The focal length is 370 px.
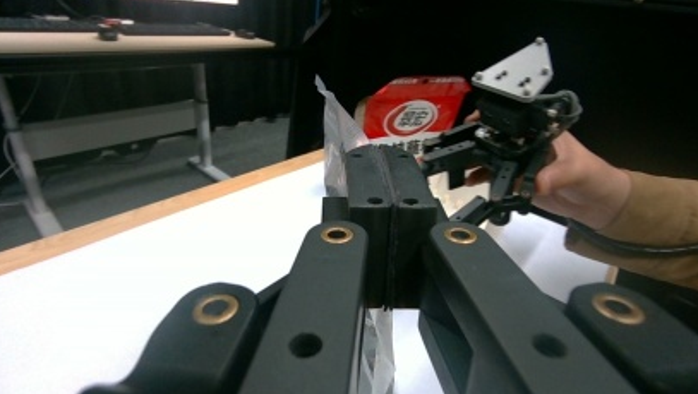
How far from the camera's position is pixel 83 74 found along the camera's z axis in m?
1.767

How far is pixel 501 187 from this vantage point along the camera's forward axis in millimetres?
301

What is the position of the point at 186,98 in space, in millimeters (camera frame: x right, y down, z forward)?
(-983, -596, 2245)

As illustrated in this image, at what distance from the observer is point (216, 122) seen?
8.297ft

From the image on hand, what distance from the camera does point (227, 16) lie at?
2.155 metres

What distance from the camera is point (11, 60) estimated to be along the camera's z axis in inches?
36.74

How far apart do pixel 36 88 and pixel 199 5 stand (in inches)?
34.45

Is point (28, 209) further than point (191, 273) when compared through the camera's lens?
Yes

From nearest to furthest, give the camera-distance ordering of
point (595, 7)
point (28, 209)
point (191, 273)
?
point (191, 273)
point (595, 7)
point (28, 209)

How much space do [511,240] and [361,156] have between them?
517 mm

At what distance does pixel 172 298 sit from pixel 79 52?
3.265ft

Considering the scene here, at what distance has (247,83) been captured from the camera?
2566mm

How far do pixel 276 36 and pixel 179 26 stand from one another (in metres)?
1.017

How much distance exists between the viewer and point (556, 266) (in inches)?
20.54

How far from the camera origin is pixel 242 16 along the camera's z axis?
2229 mm

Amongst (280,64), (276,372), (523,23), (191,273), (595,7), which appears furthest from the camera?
(280,64)

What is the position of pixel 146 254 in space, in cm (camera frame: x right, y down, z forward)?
(-24.5, 7.0, 45.1)

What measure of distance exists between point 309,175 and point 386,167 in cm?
58.9

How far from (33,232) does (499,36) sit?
71.43 inches

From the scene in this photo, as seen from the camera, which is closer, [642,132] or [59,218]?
[642,132]

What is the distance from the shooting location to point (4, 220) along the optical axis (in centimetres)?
150.7

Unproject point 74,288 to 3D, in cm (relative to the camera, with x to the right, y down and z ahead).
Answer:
(-28.9, 9.7, 39.2)

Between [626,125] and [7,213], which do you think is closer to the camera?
[626,125]
